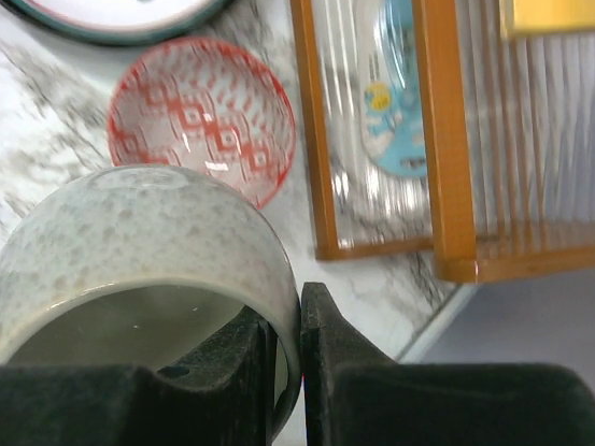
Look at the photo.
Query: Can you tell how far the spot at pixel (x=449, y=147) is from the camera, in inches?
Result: Looks like 8.1 in.
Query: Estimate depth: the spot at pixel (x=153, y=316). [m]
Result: 0.157 m.
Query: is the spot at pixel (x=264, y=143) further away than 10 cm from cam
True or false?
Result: True.
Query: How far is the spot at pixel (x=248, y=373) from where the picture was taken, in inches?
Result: 3.0 in, roughly.
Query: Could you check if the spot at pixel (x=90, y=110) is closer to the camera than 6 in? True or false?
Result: False.
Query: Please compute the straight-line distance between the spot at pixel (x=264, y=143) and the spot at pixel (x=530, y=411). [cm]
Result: Somewhere around 29.4 cm.
